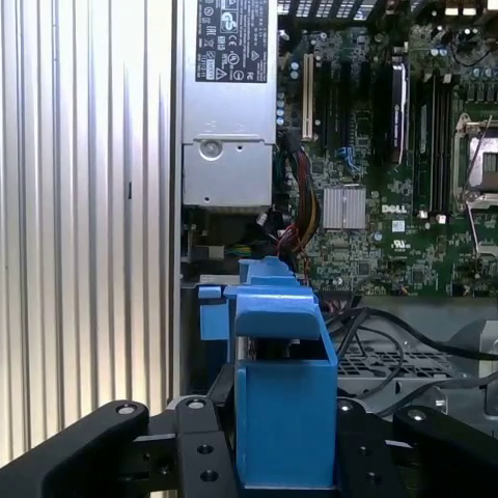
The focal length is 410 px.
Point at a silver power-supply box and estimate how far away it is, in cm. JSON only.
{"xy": [229, 70], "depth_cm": 28.4}
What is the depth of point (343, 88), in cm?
42.5
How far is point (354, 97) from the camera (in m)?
0.426
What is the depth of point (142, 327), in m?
0.454
